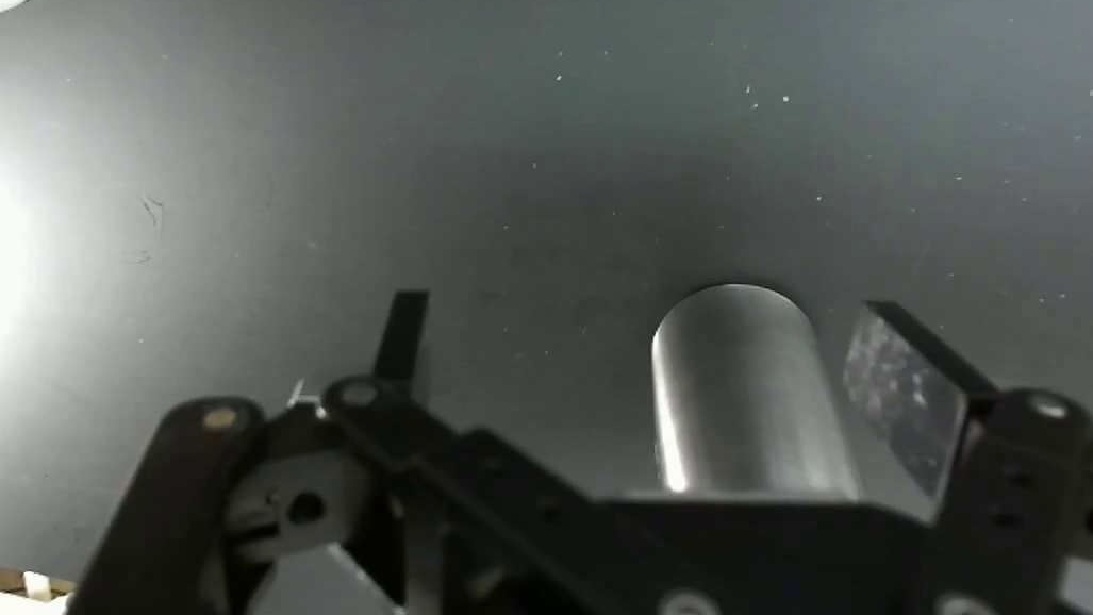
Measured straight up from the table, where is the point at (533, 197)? 0.0 centimeters
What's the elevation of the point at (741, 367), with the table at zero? 9.3 centimeters
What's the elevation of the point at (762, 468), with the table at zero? 16.4 centimeters
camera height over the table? 42.8 centimeters
